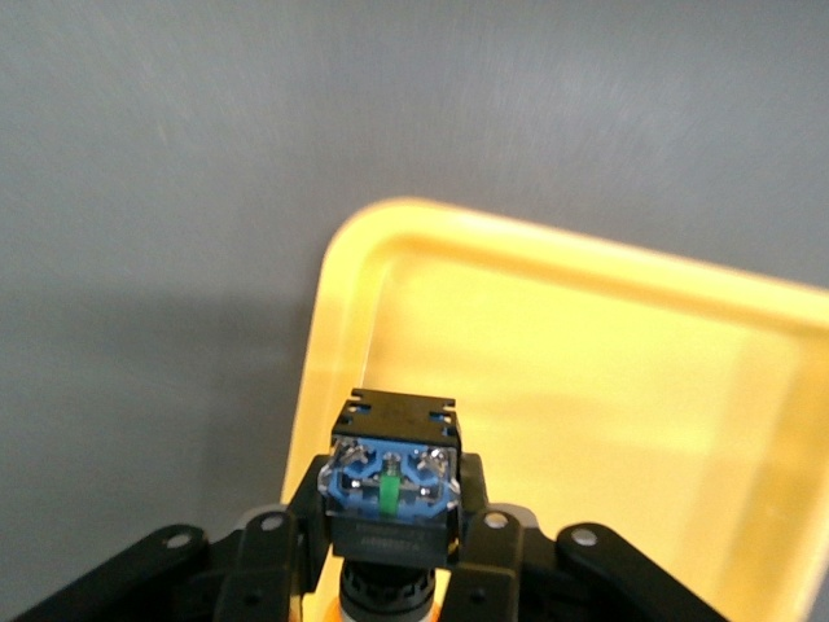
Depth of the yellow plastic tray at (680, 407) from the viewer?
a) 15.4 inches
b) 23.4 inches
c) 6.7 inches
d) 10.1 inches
d) 10.1 inches
